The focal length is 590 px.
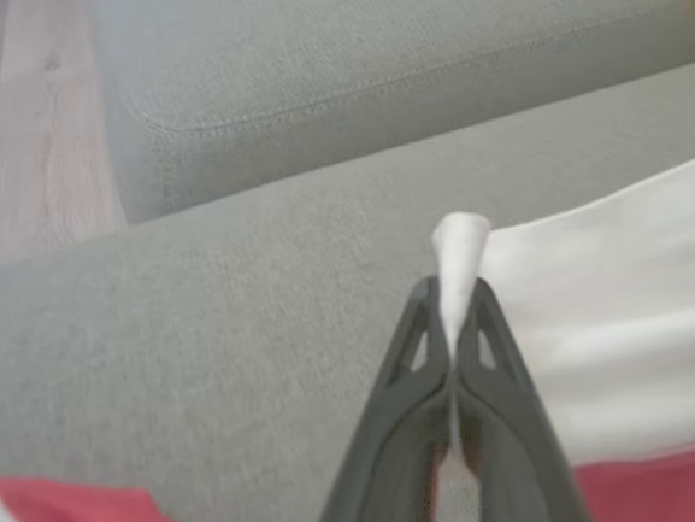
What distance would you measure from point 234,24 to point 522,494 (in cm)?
50.1

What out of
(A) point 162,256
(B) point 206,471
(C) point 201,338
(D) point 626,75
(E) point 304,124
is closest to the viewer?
(B) point 206,471

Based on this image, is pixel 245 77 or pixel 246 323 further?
pixel 245 77

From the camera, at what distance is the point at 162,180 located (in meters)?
0.46

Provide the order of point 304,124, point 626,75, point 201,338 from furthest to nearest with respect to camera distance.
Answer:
point 626,75, point 304,124, point 201,338

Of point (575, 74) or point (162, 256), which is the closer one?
point (162, 256)

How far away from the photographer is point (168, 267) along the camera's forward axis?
293 mm

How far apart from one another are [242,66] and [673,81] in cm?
31.3

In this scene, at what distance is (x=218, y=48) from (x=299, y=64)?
6.8cm

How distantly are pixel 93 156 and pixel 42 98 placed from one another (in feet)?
0.87

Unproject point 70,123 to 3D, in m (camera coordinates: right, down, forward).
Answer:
(-0.485, -0.245, 1.127)

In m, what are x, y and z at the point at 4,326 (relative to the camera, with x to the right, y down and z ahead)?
(-0.150, 0.029, 0.286)

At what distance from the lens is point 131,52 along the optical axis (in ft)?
1.73

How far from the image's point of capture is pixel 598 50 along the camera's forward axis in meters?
0.49

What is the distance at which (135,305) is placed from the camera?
0.28 meters

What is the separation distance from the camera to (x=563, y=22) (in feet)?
1.59

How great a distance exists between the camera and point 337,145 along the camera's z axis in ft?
1.51

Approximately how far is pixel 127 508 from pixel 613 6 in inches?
20.88

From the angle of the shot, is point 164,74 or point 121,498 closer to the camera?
point 121,498

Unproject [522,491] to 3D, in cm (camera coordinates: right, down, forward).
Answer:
(2.0, 2.6, 6.5)

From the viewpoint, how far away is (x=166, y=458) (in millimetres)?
215

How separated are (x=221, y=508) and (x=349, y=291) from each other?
3.76 inches

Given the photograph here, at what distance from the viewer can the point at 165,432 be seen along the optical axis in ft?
0.73
